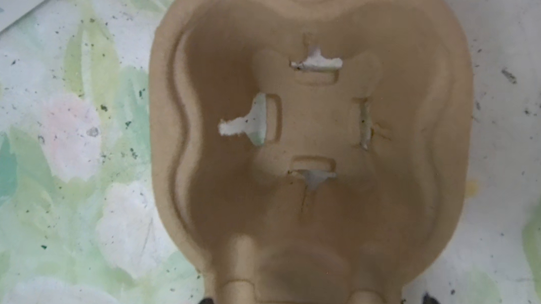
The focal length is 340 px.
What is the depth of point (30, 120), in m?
0.162
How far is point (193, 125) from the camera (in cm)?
10.9
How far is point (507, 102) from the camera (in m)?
0.147
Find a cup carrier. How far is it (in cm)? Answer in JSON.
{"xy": [315, 126], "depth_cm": 14.6}
